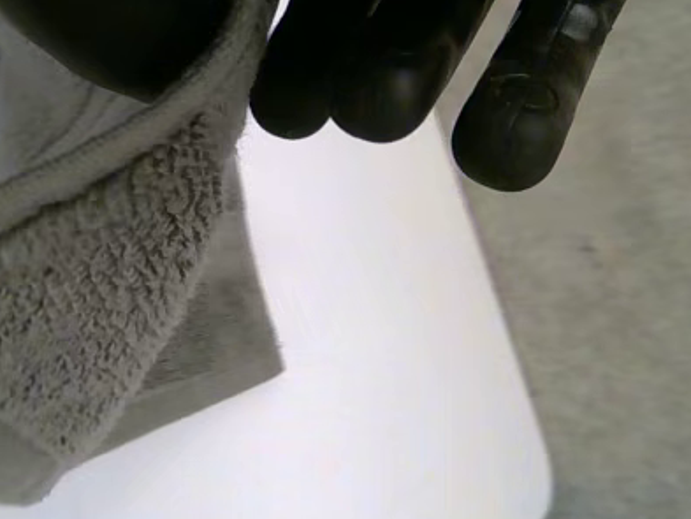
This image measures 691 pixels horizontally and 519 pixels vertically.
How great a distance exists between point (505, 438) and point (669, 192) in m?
0.28

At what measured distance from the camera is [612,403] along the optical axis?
734 millimetres

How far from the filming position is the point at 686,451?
70.7cm

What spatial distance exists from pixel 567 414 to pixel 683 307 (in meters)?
0.17

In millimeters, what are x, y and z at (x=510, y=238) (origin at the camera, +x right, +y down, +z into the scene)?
(174, -24, 753)

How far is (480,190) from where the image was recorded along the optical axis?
758 millimetres

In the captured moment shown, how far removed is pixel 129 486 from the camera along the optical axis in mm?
378

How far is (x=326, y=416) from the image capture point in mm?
517

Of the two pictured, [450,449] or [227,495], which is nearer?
[227,495]

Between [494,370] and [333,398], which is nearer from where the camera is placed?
[333,398]

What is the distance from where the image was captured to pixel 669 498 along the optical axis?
0.72 meters

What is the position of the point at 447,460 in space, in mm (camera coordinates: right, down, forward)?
(86, 172, 624)

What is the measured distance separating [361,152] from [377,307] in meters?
0.14

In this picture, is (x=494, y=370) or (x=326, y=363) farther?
(x=494, y=370)

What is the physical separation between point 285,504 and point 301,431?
0.05m

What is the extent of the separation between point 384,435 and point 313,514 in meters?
0.10

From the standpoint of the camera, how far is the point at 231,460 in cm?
43.7

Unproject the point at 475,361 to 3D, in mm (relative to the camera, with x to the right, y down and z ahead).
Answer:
(125, 98, 701)

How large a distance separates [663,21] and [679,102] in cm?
7.5

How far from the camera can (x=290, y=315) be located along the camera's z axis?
518 millimetres

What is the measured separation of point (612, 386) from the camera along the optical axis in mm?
730
